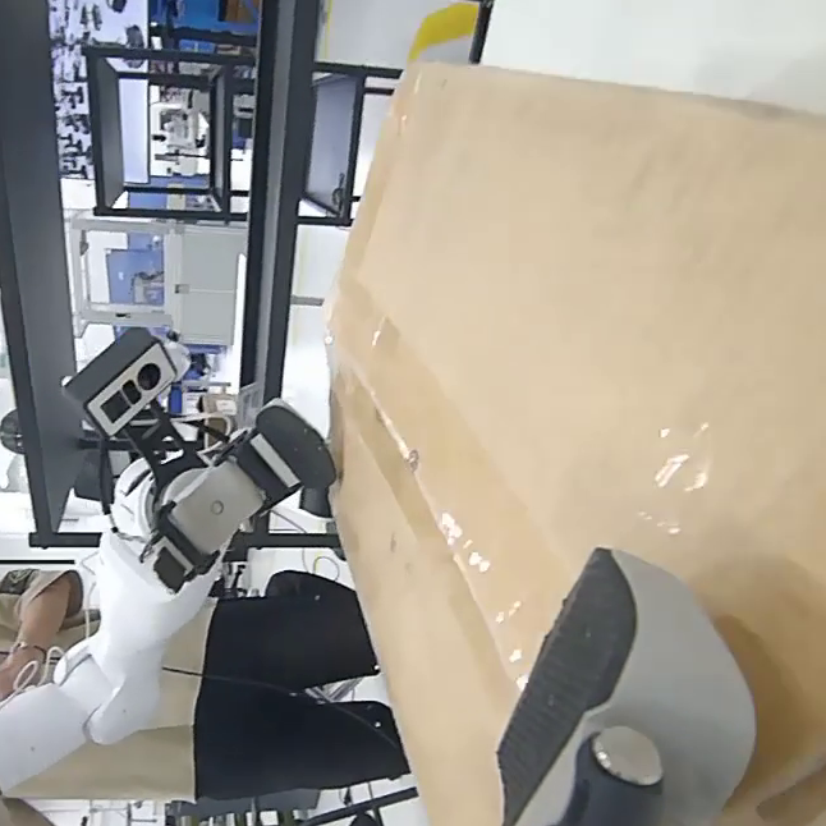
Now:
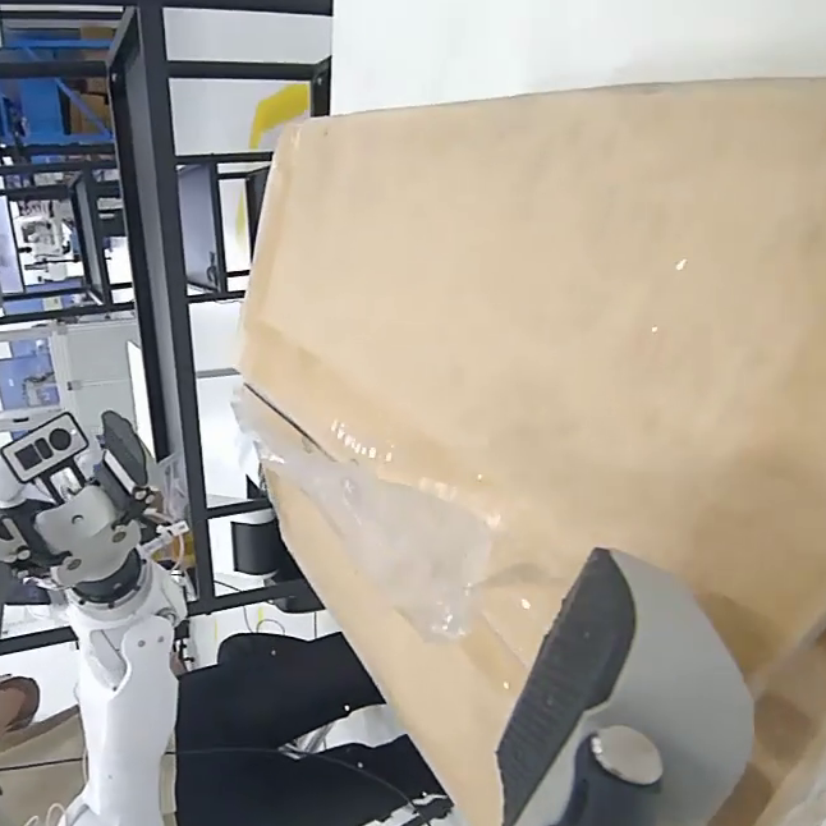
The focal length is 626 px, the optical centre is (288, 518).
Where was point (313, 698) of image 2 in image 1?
[349, 650]
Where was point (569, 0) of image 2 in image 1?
out of view
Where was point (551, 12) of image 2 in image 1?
out of view
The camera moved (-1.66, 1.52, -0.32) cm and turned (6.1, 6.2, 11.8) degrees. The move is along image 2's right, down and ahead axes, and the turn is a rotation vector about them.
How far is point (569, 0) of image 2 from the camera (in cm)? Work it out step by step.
Same point in image 1: out of view, so can't triangulate
Depth ≈ 31.8 cm
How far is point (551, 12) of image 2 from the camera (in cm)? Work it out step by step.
Same point in image 1: out of view, so can't triangulate
Depth ≈ 33.1 cm
